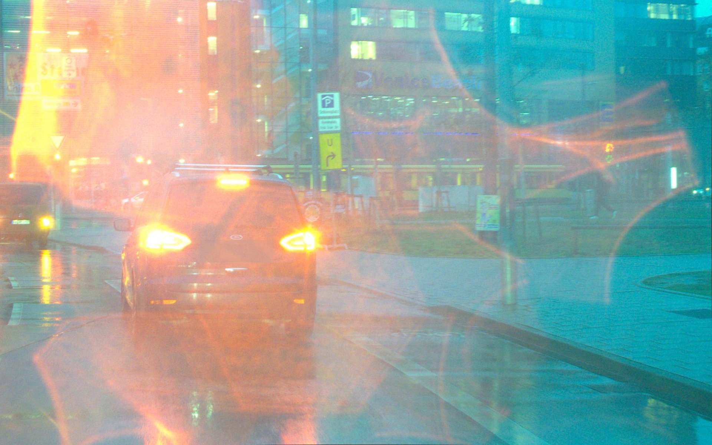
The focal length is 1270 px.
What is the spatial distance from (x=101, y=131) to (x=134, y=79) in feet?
8.40

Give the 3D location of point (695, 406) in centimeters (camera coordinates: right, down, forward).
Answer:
(262, 144, 973)

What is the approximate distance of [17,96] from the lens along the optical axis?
52.1 meters

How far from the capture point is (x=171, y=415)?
38.4ft

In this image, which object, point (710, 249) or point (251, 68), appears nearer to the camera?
point (710, 249)

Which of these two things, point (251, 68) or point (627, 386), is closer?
point (627, 386)

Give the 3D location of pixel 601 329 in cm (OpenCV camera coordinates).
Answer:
(257, 115, 1316)

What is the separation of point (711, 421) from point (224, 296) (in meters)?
4.77

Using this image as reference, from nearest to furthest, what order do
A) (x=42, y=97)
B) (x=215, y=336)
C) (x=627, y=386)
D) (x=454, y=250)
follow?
(x=627, y=386) < (x=215, y=336) < (x=454, y=250) < (x=42, y=97)

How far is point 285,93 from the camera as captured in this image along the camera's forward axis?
30.7 m

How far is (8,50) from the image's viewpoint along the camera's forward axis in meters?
51.7

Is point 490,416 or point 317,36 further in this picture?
point 317,36

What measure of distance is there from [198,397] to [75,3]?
4279 centimetres

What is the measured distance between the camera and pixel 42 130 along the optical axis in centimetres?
5235

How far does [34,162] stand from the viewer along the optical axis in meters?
52.3

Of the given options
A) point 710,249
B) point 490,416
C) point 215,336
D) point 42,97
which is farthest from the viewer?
point 42,97

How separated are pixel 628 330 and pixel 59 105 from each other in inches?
1672

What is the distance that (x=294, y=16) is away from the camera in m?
30.4

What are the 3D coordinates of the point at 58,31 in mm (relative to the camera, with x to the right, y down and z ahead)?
(-12097, -7593, 52114)

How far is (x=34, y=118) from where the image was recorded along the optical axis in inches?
2057

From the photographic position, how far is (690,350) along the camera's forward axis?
11.4m

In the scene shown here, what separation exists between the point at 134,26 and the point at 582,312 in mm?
40494

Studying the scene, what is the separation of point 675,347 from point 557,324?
8.23 feet
